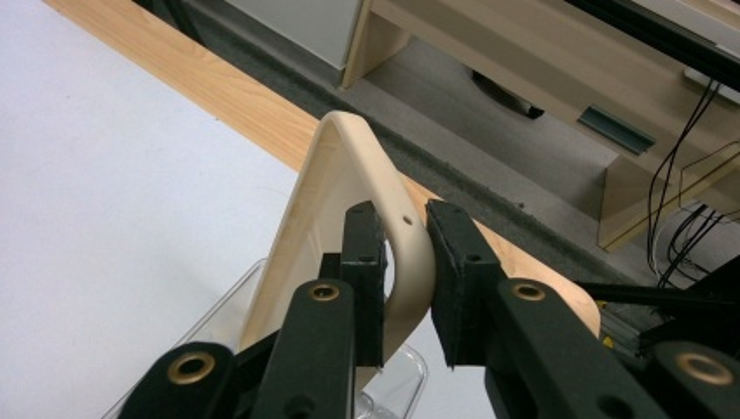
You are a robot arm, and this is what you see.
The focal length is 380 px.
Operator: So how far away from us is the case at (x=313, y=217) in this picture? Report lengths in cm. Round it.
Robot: 15 centimetres
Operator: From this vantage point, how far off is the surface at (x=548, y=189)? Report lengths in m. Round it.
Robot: 1.54 metres
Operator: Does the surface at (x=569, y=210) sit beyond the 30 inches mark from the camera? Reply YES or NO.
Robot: YES
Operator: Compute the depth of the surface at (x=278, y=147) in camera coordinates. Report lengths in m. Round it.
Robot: 0.37 metres
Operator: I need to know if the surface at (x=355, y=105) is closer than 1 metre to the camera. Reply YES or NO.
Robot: NO
